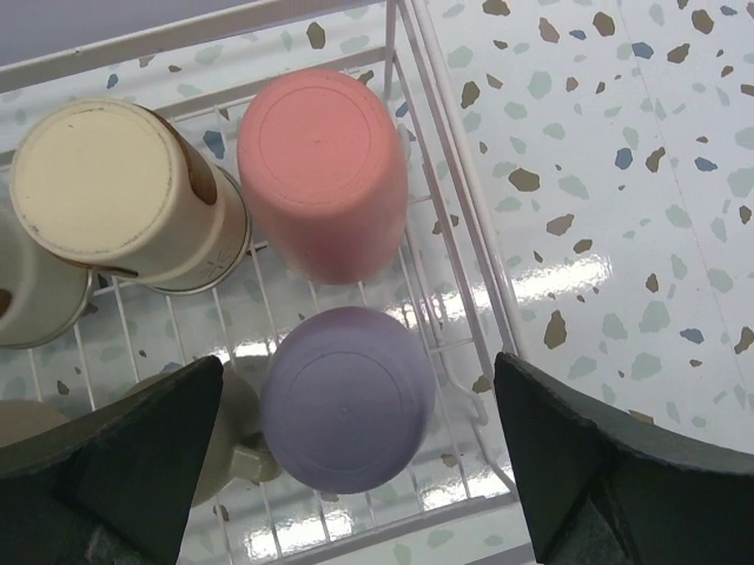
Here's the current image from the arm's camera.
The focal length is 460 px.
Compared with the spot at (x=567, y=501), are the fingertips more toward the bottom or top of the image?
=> Top
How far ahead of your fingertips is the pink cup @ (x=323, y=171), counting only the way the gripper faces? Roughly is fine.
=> 5 centimeters
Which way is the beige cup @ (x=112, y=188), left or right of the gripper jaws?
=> Left
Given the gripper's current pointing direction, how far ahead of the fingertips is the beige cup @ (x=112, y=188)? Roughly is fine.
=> 6 centimeters
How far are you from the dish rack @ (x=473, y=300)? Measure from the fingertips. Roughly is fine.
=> 16 centimeters
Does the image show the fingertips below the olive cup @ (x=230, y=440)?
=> No
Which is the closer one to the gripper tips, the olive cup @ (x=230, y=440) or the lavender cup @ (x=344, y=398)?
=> The lavender cup
